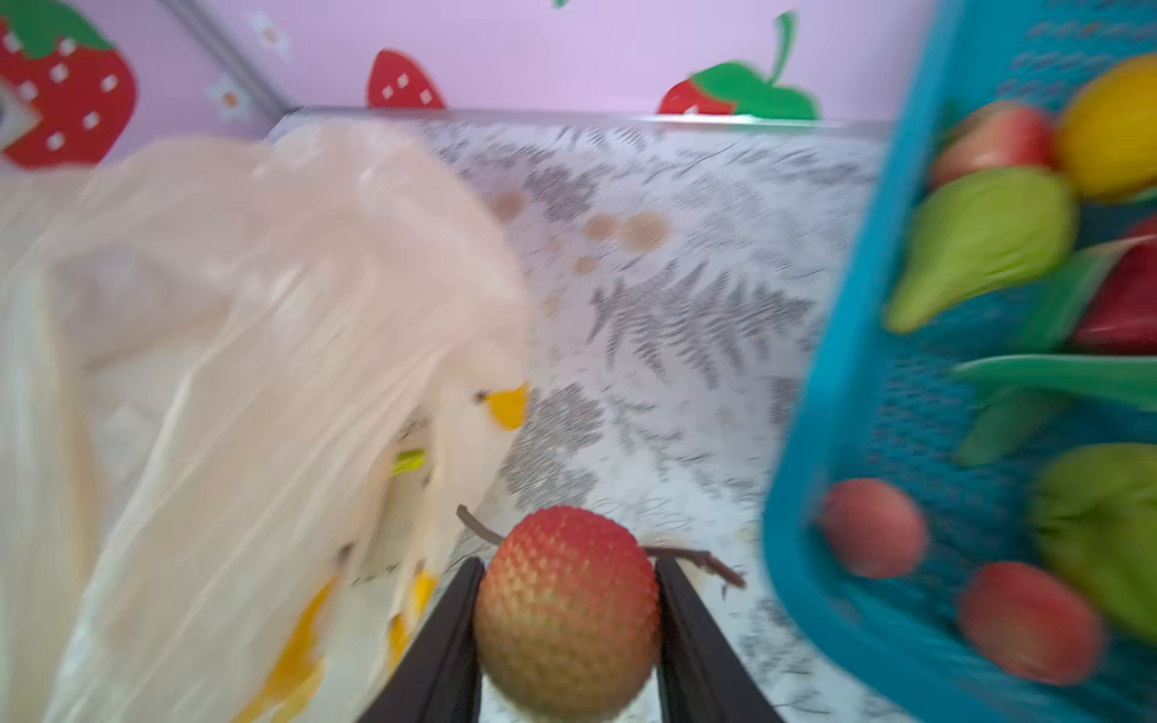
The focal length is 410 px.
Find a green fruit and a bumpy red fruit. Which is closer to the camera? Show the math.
Green fruit: pixel (994, 227), depth: about 19.9 cm
Bumpy red fruit: pixel (568, 596), depth: about 7.5 cm
Comparison: 7.5 < 19.9
Closer: bumpy red fruit
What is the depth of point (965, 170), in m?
0.239
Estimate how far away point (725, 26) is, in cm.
33.3
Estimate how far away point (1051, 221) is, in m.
0.194
